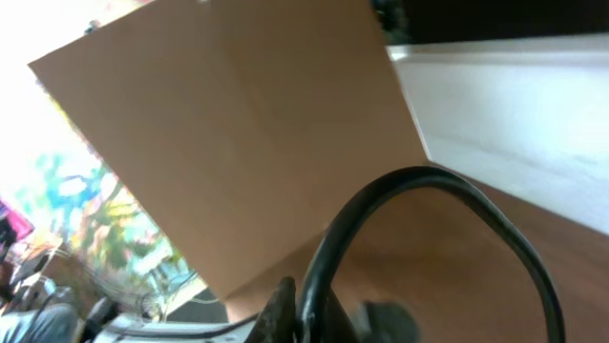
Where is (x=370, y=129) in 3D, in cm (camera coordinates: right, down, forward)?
(19.2, -12.1, 99.5)

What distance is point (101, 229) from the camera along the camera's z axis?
222.6 centimetres

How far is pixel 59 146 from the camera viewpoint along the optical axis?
6.659 feet

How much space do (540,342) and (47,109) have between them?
7.958 feet

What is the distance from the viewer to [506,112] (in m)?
0.731

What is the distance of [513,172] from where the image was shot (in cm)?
81.8

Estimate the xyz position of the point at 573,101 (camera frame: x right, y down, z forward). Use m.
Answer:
(0.470, -0.122, 0.582)

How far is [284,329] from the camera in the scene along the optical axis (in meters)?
0.066

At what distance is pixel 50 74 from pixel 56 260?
5.798 ft

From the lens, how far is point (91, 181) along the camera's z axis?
2.136 m

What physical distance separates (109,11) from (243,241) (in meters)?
1.736

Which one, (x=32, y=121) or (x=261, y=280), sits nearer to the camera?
(x=261, y=280)

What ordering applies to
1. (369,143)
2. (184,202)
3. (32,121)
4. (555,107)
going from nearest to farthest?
(555,107), (184,202), (369,143), (32,121)

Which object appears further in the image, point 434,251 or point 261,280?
point 261,280

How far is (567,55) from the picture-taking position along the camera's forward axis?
555 millimetres

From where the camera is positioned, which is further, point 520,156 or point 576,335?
point 520,156

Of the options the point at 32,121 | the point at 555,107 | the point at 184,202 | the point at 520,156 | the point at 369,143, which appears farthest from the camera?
the point at 32,121

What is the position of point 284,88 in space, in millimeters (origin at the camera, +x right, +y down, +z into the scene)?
(-52, -212, 876)

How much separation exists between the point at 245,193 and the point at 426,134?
596mm

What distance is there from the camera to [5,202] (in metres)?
2.006

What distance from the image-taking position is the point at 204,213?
3.007ft

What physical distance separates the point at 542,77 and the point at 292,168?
605 millimetres

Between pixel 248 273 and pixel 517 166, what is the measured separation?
2.545 ft
